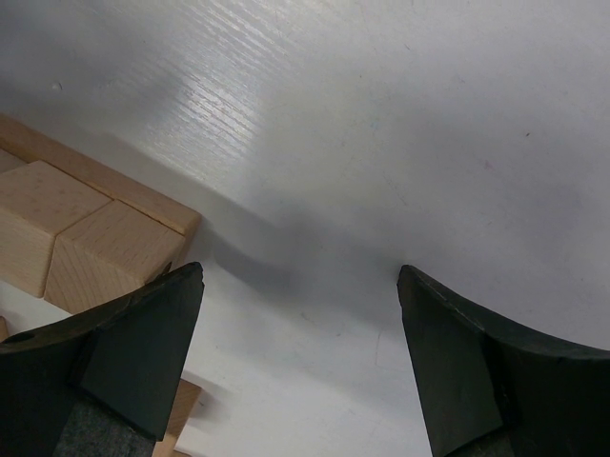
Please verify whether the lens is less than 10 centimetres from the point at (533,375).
Yep
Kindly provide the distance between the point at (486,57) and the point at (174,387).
14 centimetres
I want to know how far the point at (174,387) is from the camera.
12 centimetres
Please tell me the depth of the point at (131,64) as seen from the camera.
13 centimetres
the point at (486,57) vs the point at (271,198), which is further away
The point at (271,198)
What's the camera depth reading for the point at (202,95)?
13 centimetres
